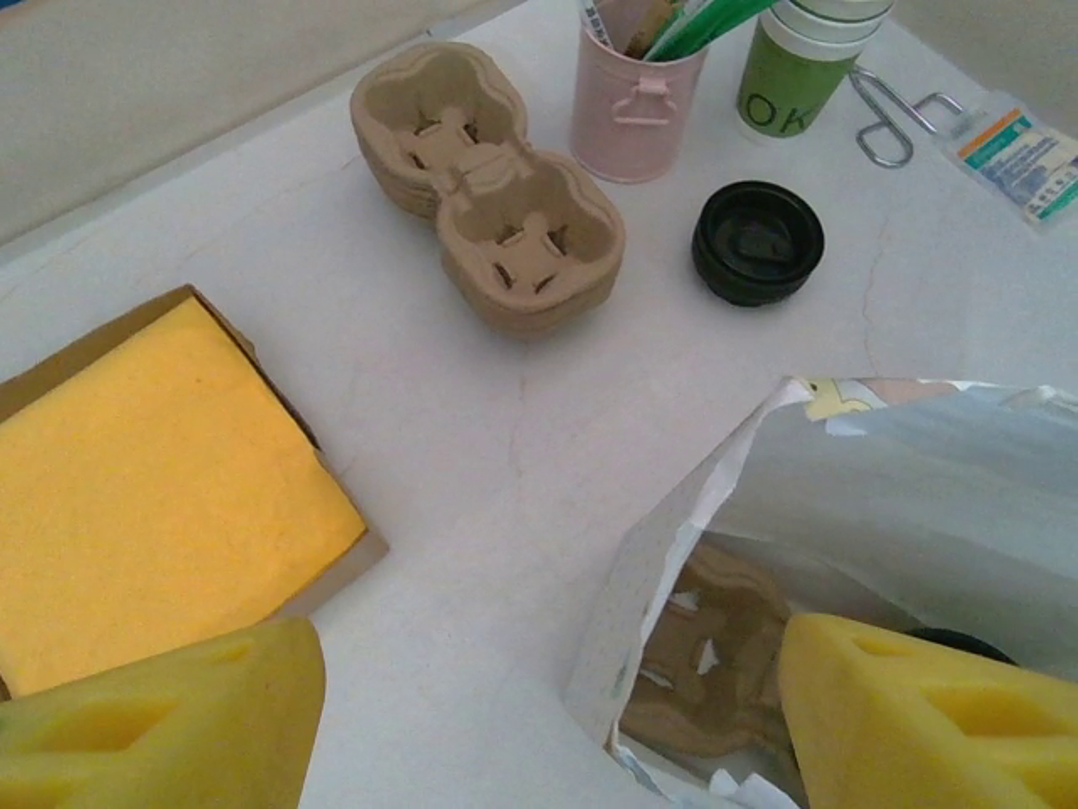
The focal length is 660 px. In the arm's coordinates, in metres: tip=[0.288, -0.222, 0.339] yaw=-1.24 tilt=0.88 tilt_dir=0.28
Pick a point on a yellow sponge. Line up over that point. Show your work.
Yellow sponge: pixel (154, 489)
Going straight down, the gripper lands at: (523, 694)
Offset right in the picture ≈ -0.226 m
Offset up in the picture ≈ 0.115 m
Picture right, in the arm's axes = (cos(yaw), sin(yaw)) = (cos(-1.24), sin(-1.24)) = (0.325, -0.946)
Picture up, in the arm's axes = (-sin(yaw), cos(yaw)) = (0.946, 0.325)
Move = offset right × picture right + offset up × picture up = -0.226 × (0.325, -0.946) + 0.115 × (0.946, 0.325) = (0.035, 0.251) m
Target = tip + move = (0.288, -0.222) + (0.035, 0.251) = (0.323, 0.029) m
Length of the move = √(0.035² + 0.251²) = 0.253 m
Already lined up (within 0.02 m)? 0.253 ≥ 0.02, so no
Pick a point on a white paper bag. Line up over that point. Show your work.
White paper bag: pixel (910, 489)
Going straight down, the gripper lands at: (523, 694)
Offset right in the picture ≈ 0.143 m
Offset up in the picture ≈ 0.065 m
Picture right, in the arm's axes = (cos(yaw), sin(yaw)) = (cos(-1.24), sin(-1.24)) = (0.325, -0.946)
Picture up, in the arm's axes = (-sin(yaw), cos(yaw)) = (0.946, 0.325)
Move = offset right × picture right + offset up × picture up = 0.143 × (0.325, -0.946) + 0.065 × (0.946, 0.325) = (0.108, -0.114) m
Target = tip + move = (0.288, -0.222) + (0.108, -0.114) = (0.396, -0.336) m
Length of the move = √(0.108² + (-0.114)²) = 0.157 m
Already lined up (within 0.02 m)? 0.157 ≥ 0.02, so no
